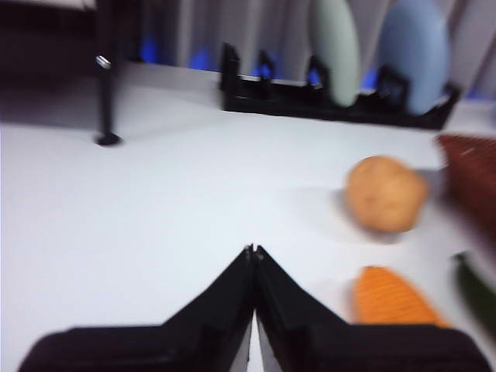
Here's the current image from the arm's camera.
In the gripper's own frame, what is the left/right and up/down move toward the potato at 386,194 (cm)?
right: 11.5 cm, down: 4.2 cm
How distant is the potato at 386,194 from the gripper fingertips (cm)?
approx. 20.9 cm
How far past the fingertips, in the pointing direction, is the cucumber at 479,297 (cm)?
approx. 11.3 cm
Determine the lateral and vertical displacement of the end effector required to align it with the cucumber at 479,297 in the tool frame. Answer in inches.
right: 6.9 in, down: 4.2 in
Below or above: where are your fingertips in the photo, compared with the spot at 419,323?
above
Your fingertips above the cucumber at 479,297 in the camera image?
yes
